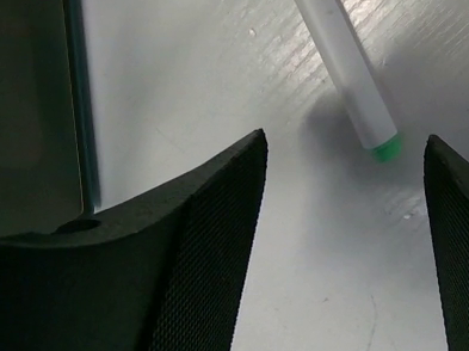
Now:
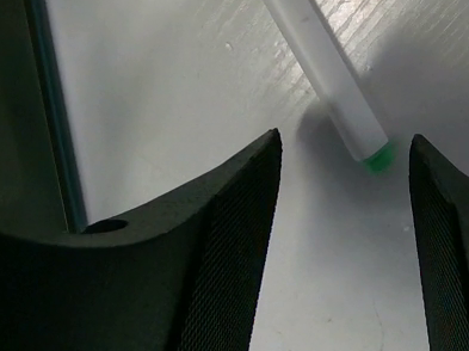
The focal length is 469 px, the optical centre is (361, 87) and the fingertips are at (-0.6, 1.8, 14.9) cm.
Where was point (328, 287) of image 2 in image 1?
[328, 269]
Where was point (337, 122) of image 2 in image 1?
[350, 111]
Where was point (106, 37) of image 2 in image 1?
[135, 15]
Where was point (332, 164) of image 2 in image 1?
[340, 151]
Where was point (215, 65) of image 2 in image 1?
[238, 49]
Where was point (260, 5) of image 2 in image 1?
out of view
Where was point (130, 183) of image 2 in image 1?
[145, 156]
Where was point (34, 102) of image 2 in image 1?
[61, 71]
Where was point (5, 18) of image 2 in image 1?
out of view
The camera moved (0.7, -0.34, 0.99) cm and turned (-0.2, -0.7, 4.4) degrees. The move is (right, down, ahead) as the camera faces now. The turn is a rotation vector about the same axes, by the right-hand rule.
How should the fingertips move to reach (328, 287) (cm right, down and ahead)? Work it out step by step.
In image 1: (328, 269)
Lens distortion: small
Corrected for the turn = (328, 269) rotated by (0.2, 0.7, -4.4) degrees = (348, 269)
Shift in x = 348 - 328 = 20 px
Pixels from centre = 348 - 361 = -13 px
Depth = (focal length · move right - pixels from centre · move ahead) / shift = (469 · 0.7 - (-13) · 0.99) / 20 = (328.3 - (-12.87)) / 20 = 341.17 / 20 = 17.1 cm
Right of the camera = (x - centre x) · depth / focal length = (328 - 361) · 17.1 / 469 = -1.2 cm
Down from the camera = (y - centre y) · depth / focal length = (287 - 87) · 17.1 / 469 = 7.3 cm
From the fingertips = (right, down, depth) - fingertips = (-1.2, 7.3, 17.1) - (-0.6, 1.8, 14.9) = (-0.6, 5.5, 2.2) cm
Between the fingers? no
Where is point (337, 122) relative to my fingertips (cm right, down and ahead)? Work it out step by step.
In image 1: (350, 111)
Lens distortion: small
Corrected for the turn = (350, 111) rotated by (0.2, 0.7, -4.4) degrees = (358, 110)
Shift in x = 358 - 337 = 21 px
Pixels from centre = 358 - 361 = -3 px
Depth = (focal length · move right - pixels from centre · move ahead) / shift = (469 · 0.7 - (-3) · 0.99) / 21 = (328.3 - (-2.97)) / 21 = 331.27 / 21 = 15.8 cm
Right of the camera = (x - centre x) · depth / focal length = (337 - 361) · 15.8 / 469 = -0.8 cm
Down from the camera = (y - centre y) · depth / focal length = (122 - 87) · 15.8 / 469 = 1.2 cm
From the fingertips = (right, down, depth) - fingertips = (-0.8, 1.2, 15.8) - (-0.6, 1.8, 14.9) = (-0.2, -0.6, 0.9) cm
Between the fingers? maybe
